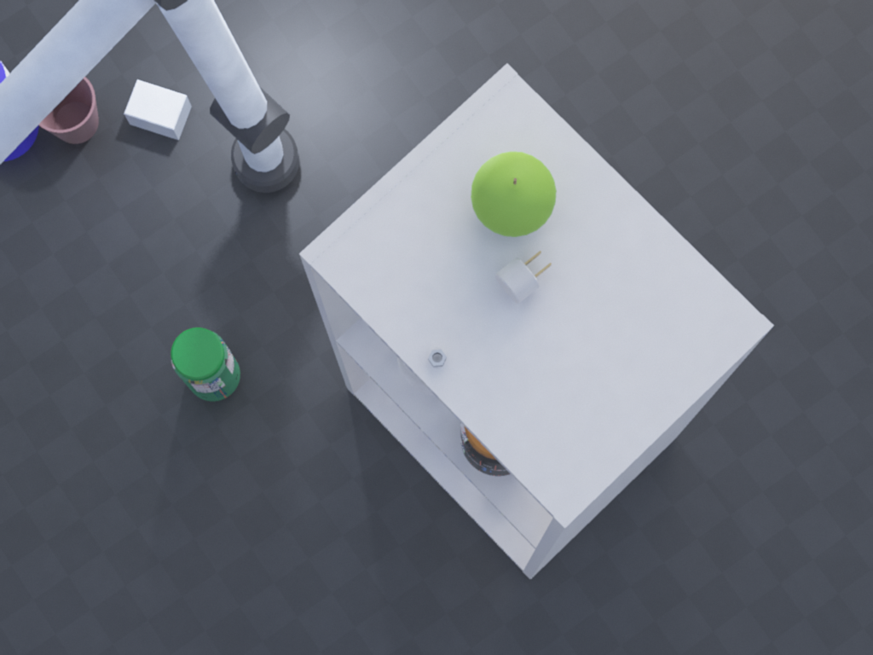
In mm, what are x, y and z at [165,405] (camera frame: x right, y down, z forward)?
(-315, 91, 2051)

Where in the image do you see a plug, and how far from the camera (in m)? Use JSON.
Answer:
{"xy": [519, 279], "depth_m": 1.391}

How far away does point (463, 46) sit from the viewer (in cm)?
213.6

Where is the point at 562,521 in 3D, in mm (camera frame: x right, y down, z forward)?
(98, 152, 1377)

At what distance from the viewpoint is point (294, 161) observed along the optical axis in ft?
6.806

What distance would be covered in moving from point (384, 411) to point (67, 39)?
2.295ft

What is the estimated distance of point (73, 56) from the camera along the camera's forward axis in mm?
1478

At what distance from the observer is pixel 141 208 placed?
6.886 feet

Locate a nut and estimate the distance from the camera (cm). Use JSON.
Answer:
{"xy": [435, 352], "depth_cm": 139.8}

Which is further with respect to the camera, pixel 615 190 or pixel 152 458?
pixel 152 458

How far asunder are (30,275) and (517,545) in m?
0.655

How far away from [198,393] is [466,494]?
32.7 cm

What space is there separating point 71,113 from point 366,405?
0.507 meters

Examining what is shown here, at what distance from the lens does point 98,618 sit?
78.81 inches

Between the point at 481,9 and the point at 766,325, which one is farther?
the point at 481,9

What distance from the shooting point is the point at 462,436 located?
63.46 inches

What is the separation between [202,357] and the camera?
6.290ft

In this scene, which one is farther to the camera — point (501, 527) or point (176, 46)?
point (176, 46)

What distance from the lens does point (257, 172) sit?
2070 mm
